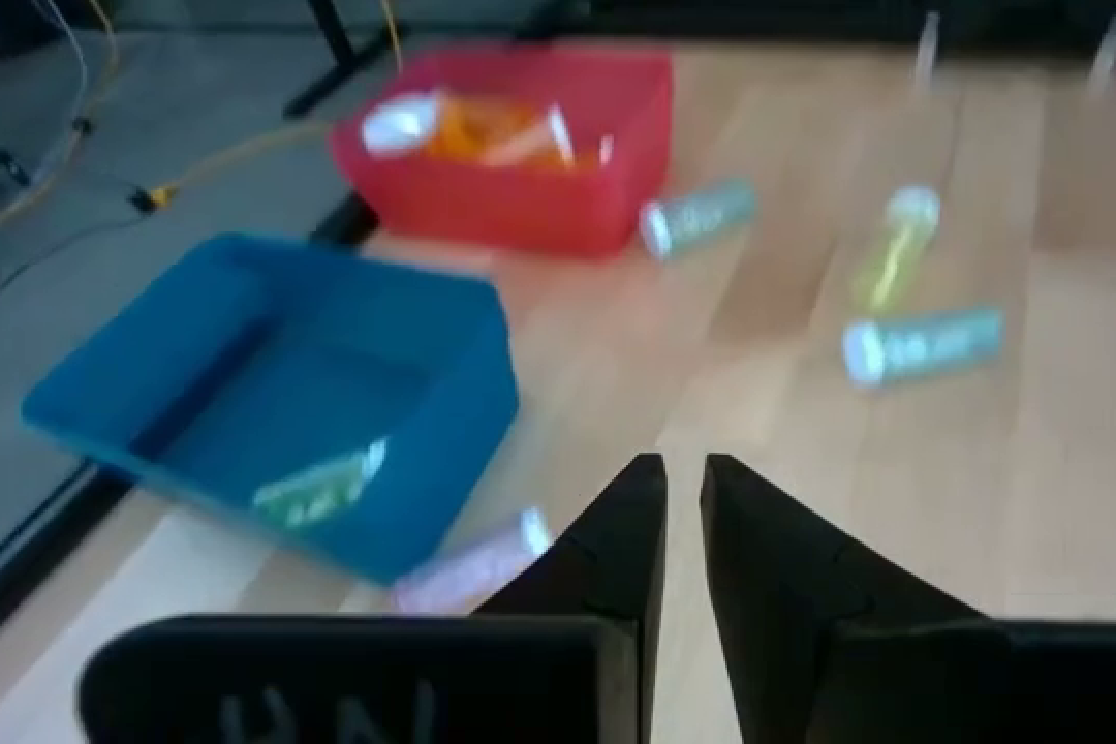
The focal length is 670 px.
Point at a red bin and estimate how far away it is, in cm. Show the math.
Position in the image: (519, 207)
Endpoints: (336, 133), (666, 158)
Size in the image = √((666 − 336)² + (158 − 133)²) = 331 px
True size ≈ 19.9 cm
Depth = focal length × true size / size in the image = 670 × 19.9 / 331 = 40.3 cm
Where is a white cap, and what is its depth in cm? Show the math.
Position in the image: (864, 350)
Endpoints: (858, 320), (870, 388)
Size in the image = √((870 − 858)² + (388 − 320)²) = 69 px
True size ≈ 3.0 cm
Depth = focal length × true size / size in the image = 670 × 3.0 / 69 = 29.1 cm
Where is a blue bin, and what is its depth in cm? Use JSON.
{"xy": [298, 373], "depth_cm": 36.0}
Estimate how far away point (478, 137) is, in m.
0.419
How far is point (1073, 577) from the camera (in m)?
0.231
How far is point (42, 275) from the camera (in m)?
2.203
